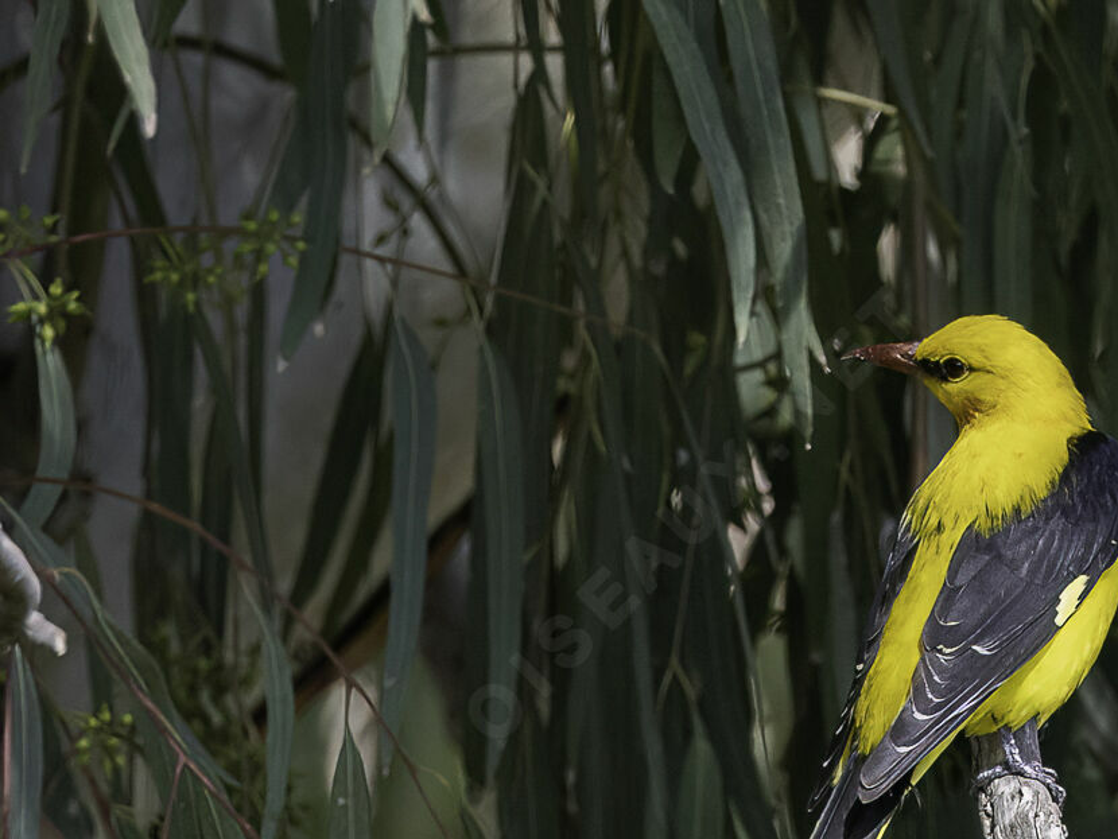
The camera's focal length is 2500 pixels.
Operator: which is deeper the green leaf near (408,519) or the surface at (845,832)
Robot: The green leaf near (408,519)
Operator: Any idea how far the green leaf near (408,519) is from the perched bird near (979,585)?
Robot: ~24.3 cm
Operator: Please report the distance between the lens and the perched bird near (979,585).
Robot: ~77.6 cm
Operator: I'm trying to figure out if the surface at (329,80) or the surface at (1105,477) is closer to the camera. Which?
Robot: The surface at (1105,477)
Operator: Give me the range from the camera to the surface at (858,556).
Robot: ~103.4 cm
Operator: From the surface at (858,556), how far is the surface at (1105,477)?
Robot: ~25.7 cm
